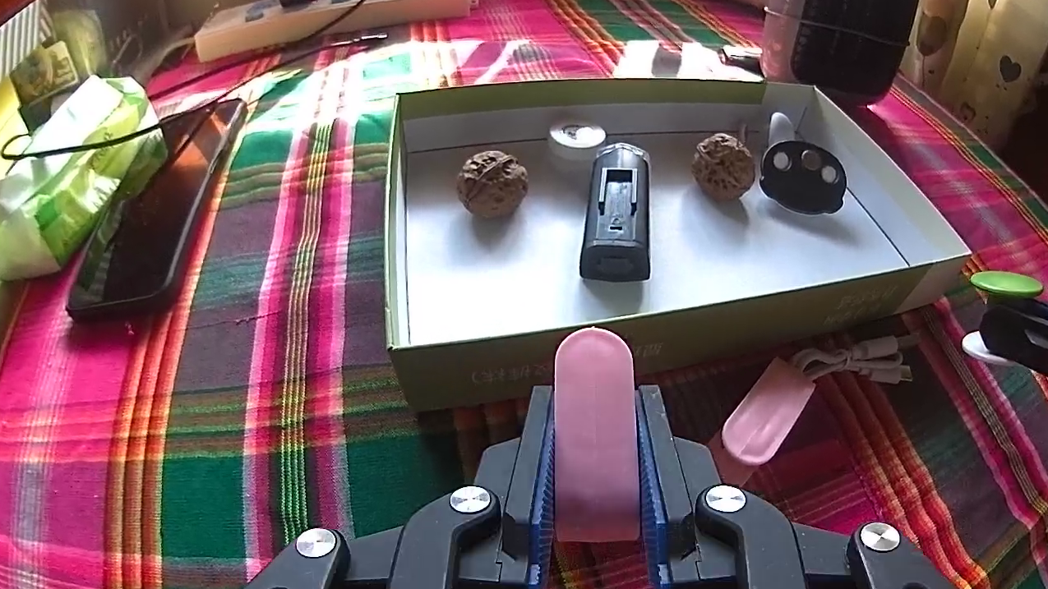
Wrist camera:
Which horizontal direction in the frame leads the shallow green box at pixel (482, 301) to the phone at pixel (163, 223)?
Left.
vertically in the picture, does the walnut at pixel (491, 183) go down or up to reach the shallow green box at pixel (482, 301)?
Down.
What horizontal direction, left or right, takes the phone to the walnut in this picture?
Right.
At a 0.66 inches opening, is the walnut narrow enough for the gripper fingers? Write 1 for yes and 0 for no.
0
